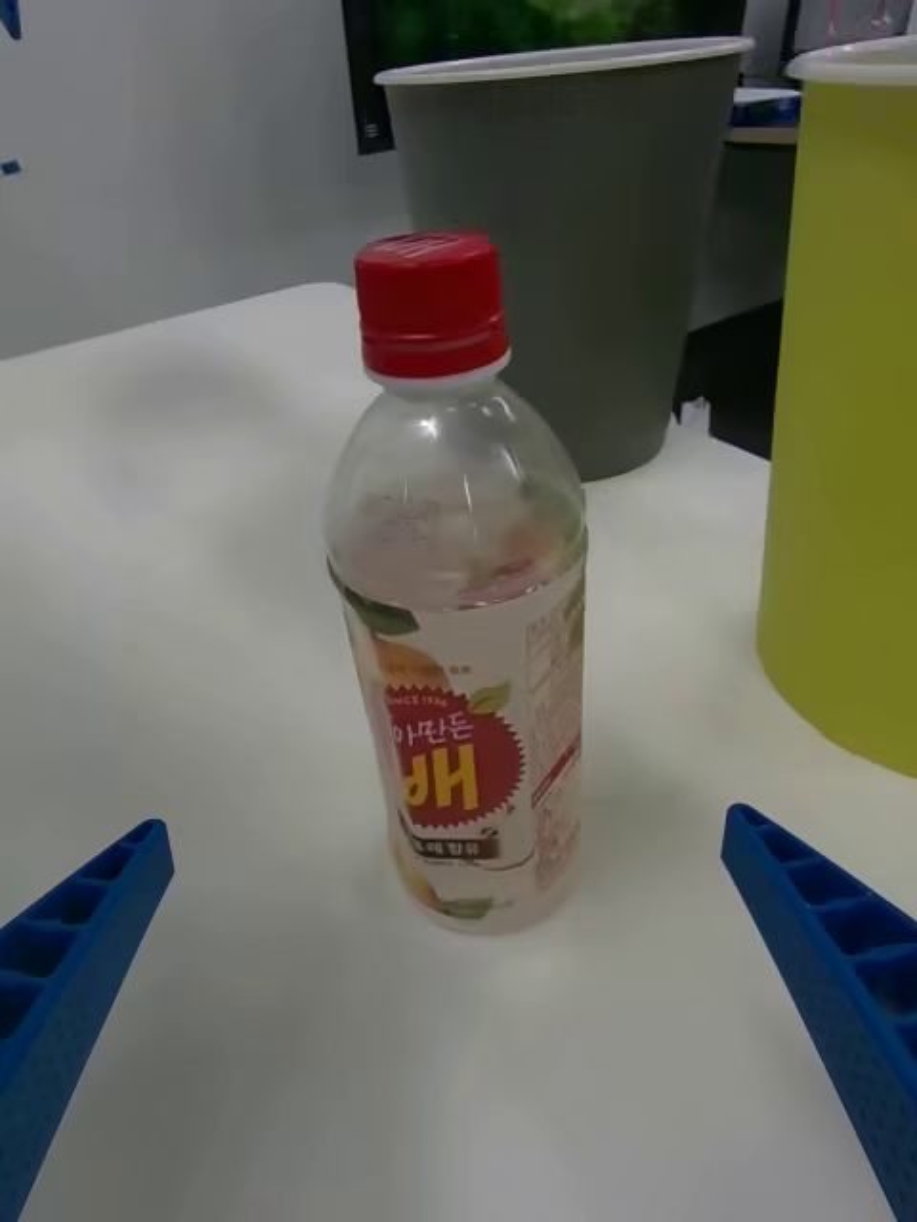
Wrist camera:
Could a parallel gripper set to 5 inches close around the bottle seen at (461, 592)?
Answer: yes
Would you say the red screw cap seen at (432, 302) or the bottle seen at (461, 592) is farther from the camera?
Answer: the bottle
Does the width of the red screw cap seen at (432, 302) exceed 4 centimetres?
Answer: no
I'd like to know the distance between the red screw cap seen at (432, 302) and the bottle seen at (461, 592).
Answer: 61 millimetres
